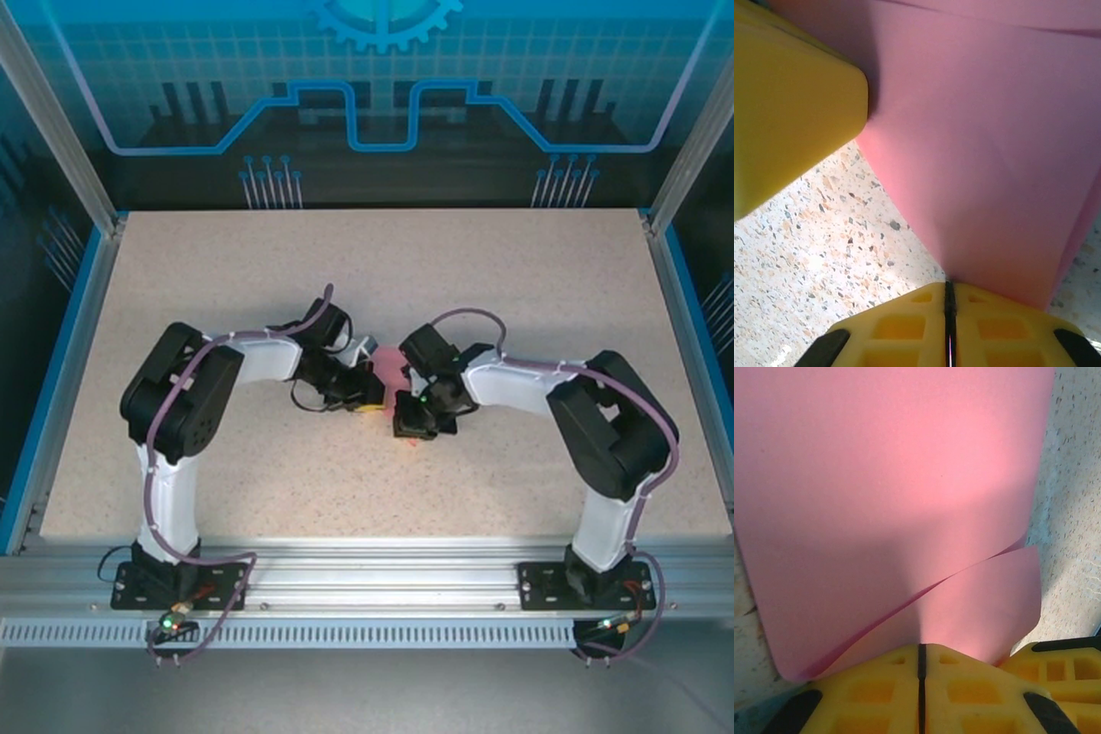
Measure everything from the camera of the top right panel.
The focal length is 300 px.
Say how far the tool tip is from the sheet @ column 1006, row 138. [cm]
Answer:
5.4
